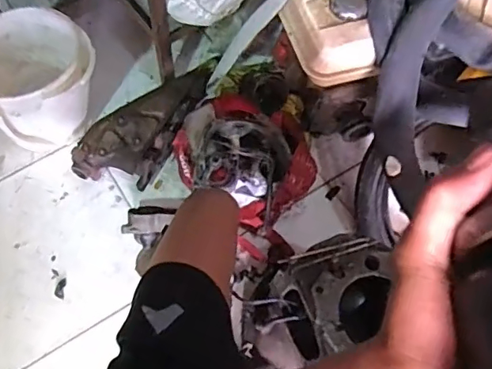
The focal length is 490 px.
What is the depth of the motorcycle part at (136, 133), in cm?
113.5
